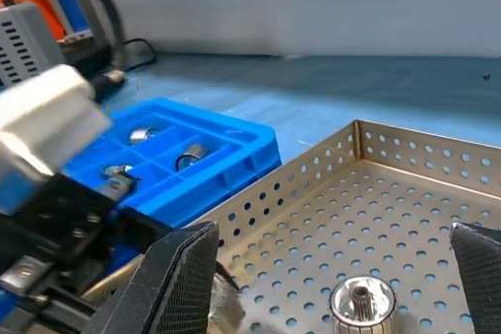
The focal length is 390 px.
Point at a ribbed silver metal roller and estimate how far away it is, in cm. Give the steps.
Position in the image: (365, 316)
Edges: (333, 320), (397, 309)
Span in pixels = sqrt((397 - 333)^2 + (320 - 309)^2) = 65 px
Physical span: about 3.1 cm
Distance = focal length * physical span / span in pixels = 390 * 3.1 / 65 = 18.6 cm
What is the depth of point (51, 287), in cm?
15.2
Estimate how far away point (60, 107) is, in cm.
11.9
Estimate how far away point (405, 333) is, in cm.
19.2
